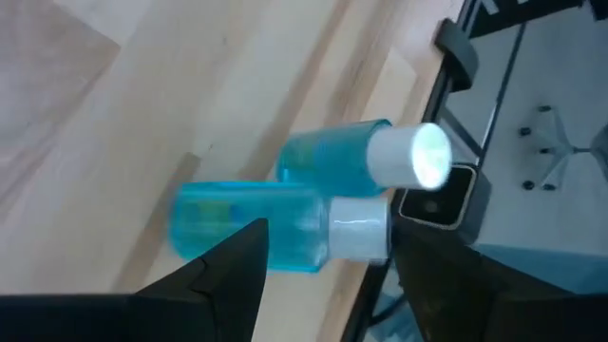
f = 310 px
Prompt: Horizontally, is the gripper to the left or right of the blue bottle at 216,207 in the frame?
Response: Right

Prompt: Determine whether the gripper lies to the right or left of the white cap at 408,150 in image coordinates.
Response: Left

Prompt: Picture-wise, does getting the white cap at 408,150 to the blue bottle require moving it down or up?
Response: Down

